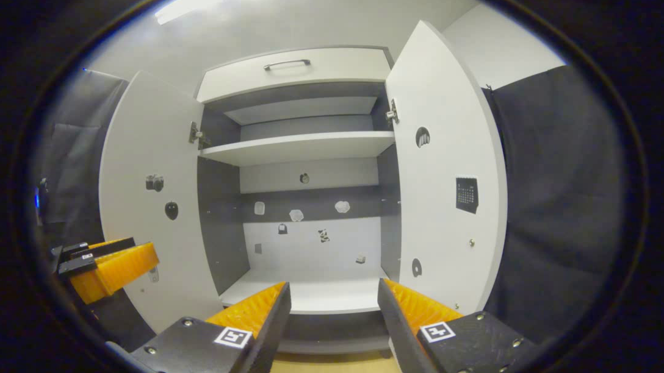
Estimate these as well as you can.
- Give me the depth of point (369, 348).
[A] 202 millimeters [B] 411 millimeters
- [B] 411 millimeters
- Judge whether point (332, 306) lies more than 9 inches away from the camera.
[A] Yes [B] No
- [A] Yes
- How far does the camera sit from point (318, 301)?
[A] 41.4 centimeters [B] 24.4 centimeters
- [A] 41.4 centimeters
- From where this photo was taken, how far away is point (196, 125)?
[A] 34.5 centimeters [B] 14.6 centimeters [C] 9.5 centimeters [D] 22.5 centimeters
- [A] 34.5 centimeters
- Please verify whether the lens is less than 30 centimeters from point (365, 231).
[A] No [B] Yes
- [A] No
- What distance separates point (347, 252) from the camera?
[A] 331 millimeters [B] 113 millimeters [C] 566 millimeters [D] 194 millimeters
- [C] 566 millimeters
